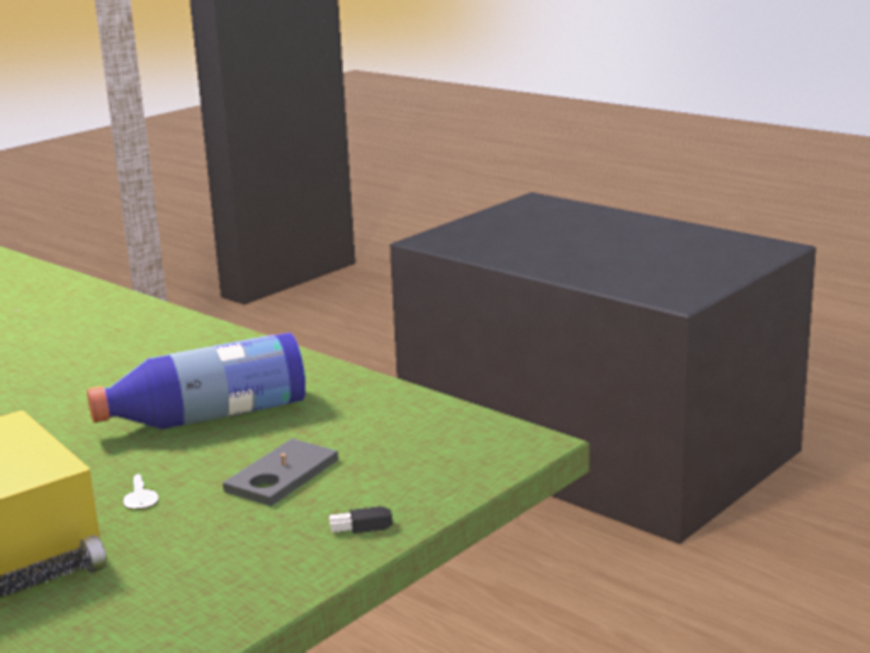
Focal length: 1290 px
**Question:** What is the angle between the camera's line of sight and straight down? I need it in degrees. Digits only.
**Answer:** 69

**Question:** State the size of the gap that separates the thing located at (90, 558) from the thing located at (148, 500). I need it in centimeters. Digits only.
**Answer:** 7.2

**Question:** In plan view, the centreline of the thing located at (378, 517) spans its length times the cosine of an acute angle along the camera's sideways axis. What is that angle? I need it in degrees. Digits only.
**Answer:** 9

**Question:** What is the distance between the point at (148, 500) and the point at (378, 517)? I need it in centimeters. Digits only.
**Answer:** 18.9

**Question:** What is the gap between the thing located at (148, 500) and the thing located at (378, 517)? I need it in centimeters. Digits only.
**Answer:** 14.6

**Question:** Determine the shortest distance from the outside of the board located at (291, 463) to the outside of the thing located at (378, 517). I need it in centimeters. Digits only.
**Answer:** 5.9

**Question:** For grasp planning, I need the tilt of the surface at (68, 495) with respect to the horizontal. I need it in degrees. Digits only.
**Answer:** 90

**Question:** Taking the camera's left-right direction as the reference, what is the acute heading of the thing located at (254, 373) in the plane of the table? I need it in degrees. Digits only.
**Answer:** 23

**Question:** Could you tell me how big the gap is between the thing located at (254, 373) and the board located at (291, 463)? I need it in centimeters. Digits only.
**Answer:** 6.5

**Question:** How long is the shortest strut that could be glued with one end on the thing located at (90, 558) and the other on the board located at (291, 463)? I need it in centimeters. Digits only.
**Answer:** 12.2

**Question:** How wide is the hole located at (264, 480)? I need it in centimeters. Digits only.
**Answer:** 2.4

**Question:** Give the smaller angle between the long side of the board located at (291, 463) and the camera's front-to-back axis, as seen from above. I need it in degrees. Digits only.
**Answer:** 33

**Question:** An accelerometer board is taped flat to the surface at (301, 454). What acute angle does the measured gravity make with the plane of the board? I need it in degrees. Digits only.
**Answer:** 90

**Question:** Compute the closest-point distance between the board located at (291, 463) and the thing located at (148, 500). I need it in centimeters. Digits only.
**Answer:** 5.1

